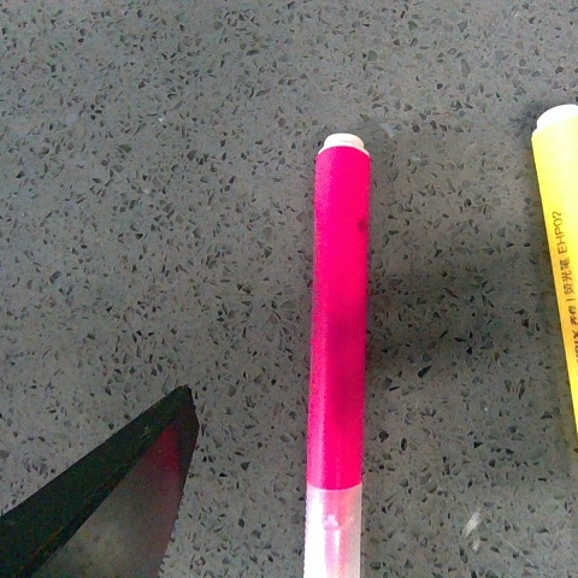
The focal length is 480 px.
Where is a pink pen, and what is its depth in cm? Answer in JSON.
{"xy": [341, 198], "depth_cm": 12.9}
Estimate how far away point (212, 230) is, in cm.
14.6
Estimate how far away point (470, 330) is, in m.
0.133
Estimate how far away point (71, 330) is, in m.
0.149
